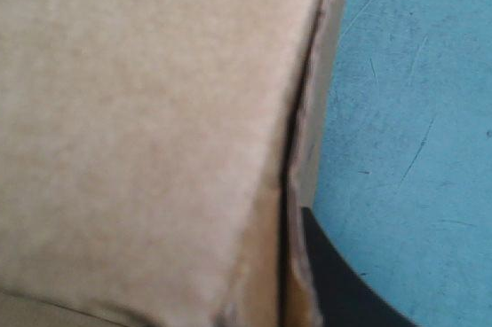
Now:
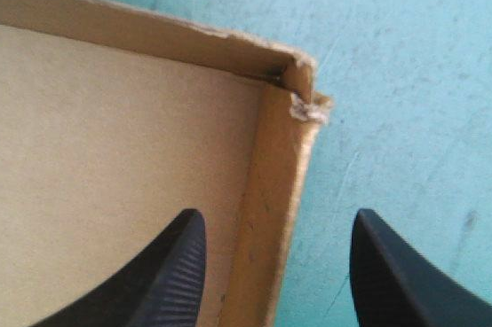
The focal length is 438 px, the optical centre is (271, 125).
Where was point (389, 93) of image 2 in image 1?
out of view
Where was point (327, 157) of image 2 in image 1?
[400, 41]
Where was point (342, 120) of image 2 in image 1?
[411, 13]
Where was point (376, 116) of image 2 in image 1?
[441, 9]
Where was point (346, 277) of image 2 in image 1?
[422, 144]
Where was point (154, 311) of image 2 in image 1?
on the gripper
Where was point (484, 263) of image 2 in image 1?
out of view
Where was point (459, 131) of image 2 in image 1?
out of view
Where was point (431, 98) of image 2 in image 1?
out of view
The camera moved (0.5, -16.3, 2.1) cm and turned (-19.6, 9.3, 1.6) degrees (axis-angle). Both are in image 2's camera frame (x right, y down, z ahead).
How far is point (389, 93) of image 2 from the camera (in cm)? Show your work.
Match in image 1: out of view, so can't triangulate
Depth: about 22.9 cm
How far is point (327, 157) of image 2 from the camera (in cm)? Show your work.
Match in image 1: (400, 41)
Lens distortion: small
With the camera's turn undone = (400, 41) rotated by (19.6, -9.3, -1.6) degrees = (332, -129)
Shift in y = -129 - 157 = -286 px
Pixels from centre = -129 - 125 = -254 px
Depth = (focal length * move down - pixels from centre * move ahead) / shift = (438 * (-16.3) - (-254) * 2.1) / (-286) = (-7139.4 - (-533.4)) / (-286) = -6606 / (-286) = 23.1 cm
